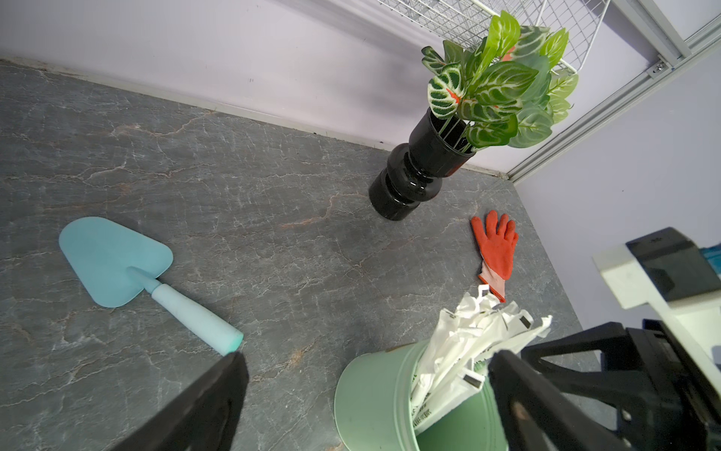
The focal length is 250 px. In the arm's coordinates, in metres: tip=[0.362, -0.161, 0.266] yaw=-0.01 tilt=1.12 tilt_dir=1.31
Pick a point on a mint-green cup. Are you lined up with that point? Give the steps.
Mint-green cup: pixel (374, 423)
Spot straight below the gripper: (262, 391)
Error right in the picture ≈ 0.085 m
Error up in the picture ≈ -0.025 m
Picture right, in the arm's axes = (cos(yaw), sin(yaw)) = (cos(-0.01), sin(-0.01)) = (1.000, -0.010)
Picture up, in the arm's axes = (-sin(yaw), cos(yaw)) = (0.010, 1.000)
Move = error right × picture right + error up × picture up = 0.085 × (1.000, -0.010) + (-0.025) × (0.010, 1.000) = (0.085, -0.026) m
Target = tip + move = (0.362, -0.161) + (0.085, -0.026) = (0.447, -0.187) m
Length of the move = √(0.085² + (-0.026)²) = 0.089 m
Lined up (within 0.02 m)? 0.089 ≥ 0.02, so no
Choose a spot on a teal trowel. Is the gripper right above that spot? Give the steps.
Teal trowel: pixel (116, 259)
Spot straight below the gripper: (262, 391)
Error right in the picture ≈ -0.172 m
Error up in the picture ≈ 0.108 m
Picture right, in the arm's axes = (cos(yaw), sin(yaw)) = (cos(-0.01), sin(-0.01)) = (1.000, -0.010)
Picture up, in the arm's axes = (-sin(yaw), cos(yaw)) = (0.010, 1.000)
Move = error right × picture right + error up × picture up = -0.172 × (1.000, -0.010) + 0.108 × (0.010, 1.000) = (-0.171, 0.110) m
Target = tip + move = (0.362, -0.161) + (-0.171, 0.110) = (0.191, -0.051) m
Length of the move = √((-0.171)² + 0.110²) = 0.203 m
Lined up (within 0.02 m)? 0.203 ≥ 0.02, so no
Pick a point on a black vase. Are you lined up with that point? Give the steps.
Black vase: pixel (424, 160)
Spot straight below the gripper: (262, 391)
Error right in the picture ≈ 0.144 m
Error up in the picture ≈ 0.257 m
Picture right, in the arm's axes = (cos(yaw), sin(yaw)) = (cos(-0.01), sin(-0.01)) = (1.000, -0.010)
Picture up, in the arm's axes = (-sin(yaw), cos(yaw)) = (0.010, 1.000)
Move = error right × picture right + error up × picture up = 0.144 × (1.000, -0.010) + 0.257 × (0.010, 1.000) = (0.147, 0.256) m
Target = tip + move = (0.362, -0.161) + (0.147, 0.256) = (0.509, 0.095) m
Length of the move = √(0.147² + 0.256²) = 0.295 m
Lined up (within 0.02 m)? 0.295 ≥ 0.02, so no
